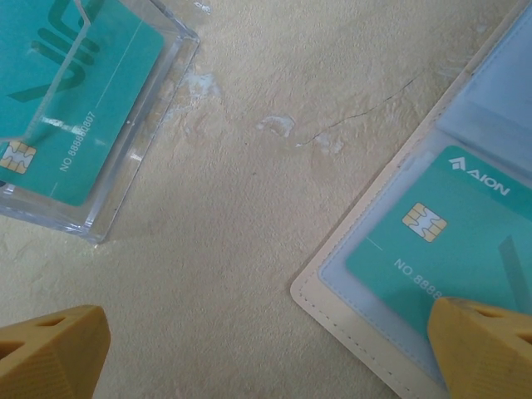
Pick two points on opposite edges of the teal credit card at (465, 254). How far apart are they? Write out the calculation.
Actual size ≈ 5.4 cm
Endpoints: (406, 321), (526, 187)
Size in the image = sqrt((526 - 406)^2 + (321 - 187)^2) = 180 px
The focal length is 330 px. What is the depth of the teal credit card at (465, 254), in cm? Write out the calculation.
Distance = focal length * actual size / size in the image = 330 * 5.4 / 180 = 9.9 cm
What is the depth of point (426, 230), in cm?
10.4
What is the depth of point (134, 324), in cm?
12.8
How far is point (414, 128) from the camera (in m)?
0.12
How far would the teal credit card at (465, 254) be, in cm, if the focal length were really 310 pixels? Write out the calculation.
Distance = focal length * actual size / size in the image = 310 * 5.4 / 180 = 9.3 cm
